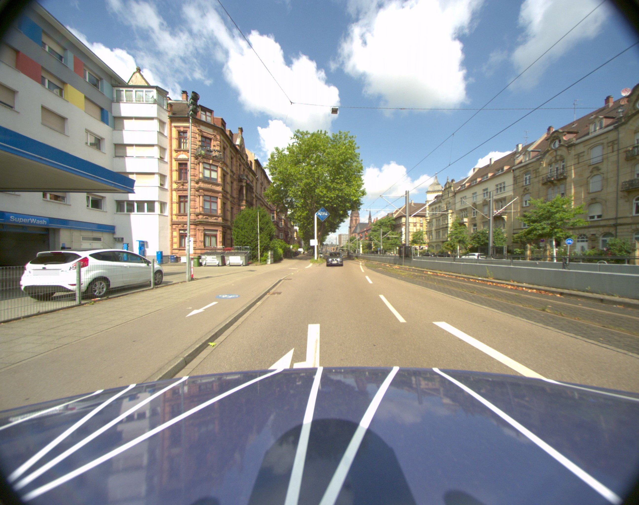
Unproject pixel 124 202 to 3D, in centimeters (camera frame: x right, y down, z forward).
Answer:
(-2022, -541, 2306)

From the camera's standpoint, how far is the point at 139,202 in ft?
74.9

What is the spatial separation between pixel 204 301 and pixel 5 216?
18.7 meters

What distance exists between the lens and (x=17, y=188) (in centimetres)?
1012

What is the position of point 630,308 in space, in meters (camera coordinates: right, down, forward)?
(7.72, 1.33, 5.59)

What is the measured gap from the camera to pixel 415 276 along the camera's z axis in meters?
13.5

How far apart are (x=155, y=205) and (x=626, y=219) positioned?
5544 centimetres

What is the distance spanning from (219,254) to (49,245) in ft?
41.6

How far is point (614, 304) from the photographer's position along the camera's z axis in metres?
5.92

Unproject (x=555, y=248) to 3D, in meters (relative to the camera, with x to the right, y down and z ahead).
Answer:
(29.47, -0.83, 28.13)

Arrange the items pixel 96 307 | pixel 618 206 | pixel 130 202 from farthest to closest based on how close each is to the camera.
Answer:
pixel 618 206
pixel 130 202
pixel 96 307

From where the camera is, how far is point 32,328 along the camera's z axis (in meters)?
4.36

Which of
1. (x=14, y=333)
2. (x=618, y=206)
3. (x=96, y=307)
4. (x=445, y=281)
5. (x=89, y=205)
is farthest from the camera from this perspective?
(x=618, y=206)

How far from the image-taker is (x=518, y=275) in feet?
30.4

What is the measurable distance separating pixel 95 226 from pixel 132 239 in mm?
2809

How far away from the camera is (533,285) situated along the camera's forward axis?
8619 mm

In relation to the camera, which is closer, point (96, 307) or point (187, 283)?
point (96, 307)

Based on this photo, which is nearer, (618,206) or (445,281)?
(445,281)

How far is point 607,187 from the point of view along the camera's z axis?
88.6 feet

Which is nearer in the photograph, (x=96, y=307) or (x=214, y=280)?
(x=96, y=307)

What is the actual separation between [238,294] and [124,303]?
10.4 feet

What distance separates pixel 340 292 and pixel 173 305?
5573 millimetres

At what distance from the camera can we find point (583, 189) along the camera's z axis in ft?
97.1
